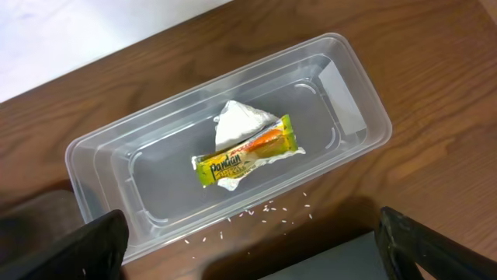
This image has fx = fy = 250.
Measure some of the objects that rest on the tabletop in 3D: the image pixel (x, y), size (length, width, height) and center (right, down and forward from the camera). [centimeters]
- white paper sheet: [349, 117]; [9.4, 2.4, 4.2]; [12.5, -5.3, 34.7] cm

